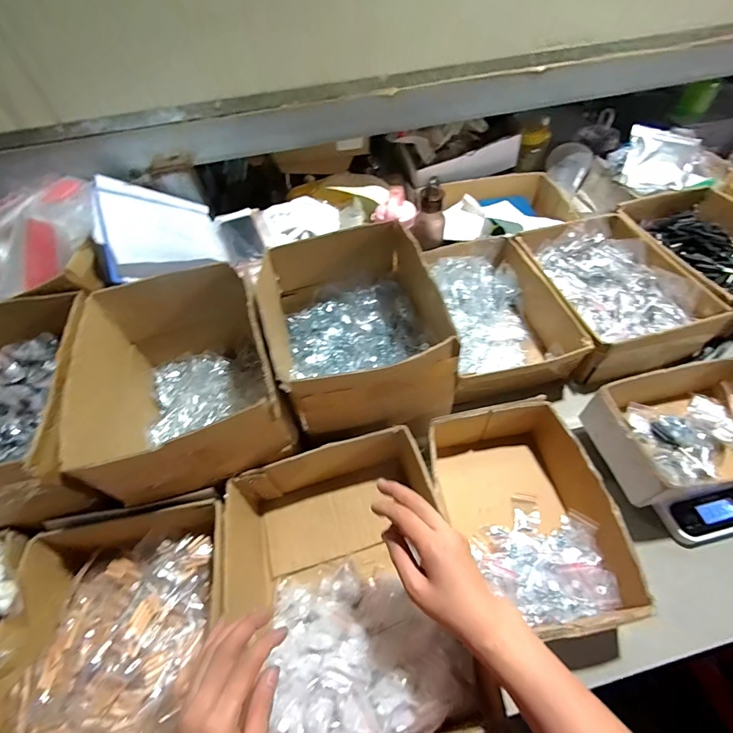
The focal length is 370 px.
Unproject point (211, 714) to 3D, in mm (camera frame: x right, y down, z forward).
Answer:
(-130, 291, 313)

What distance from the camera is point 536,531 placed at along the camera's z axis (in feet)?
1.857

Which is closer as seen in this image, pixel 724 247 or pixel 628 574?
pixel 628 574

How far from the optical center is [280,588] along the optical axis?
0.538 meters

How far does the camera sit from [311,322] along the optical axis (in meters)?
0.760

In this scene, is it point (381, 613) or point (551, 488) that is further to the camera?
point (551, 488)

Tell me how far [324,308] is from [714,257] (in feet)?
2.872

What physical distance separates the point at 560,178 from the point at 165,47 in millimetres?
946

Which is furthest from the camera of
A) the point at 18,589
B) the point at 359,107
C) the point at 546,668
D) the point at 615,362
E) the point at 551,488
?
the point at 359,107

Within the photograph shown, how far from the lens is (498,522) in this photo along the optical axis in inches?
22.81

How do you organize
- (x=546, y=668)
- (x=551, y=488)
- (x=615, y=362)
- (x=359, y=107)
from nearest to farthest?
(x=546, y=668), (x=551, y=488), (x=615, y=362), (x=359, y=107)

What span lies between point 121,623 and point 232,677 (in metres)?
0.227

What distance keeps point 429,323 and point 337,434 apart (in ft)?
0.782

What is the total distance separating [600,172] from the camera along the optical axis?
3.215ft

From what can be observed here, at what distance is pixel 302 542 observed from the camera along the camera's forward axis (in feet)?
1.924

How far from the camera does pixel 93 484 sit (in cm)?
46.3

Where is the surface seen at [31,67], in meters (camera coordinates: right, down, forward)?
(-0.543, -0.485, 0.607)

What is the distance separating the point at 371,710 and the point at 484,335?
60.8 cm

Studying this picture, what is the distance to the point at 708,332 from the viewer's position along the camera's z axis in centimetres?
67.7

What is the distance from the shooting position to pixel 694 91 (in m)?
1.104

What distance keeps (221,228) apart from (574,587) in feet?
2.879

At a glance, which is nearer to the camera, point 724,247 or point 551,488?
point 551,488

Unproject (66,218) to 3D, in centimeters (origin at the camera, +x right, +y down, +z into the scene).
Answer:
(-49.8, -24.6, 62.0)
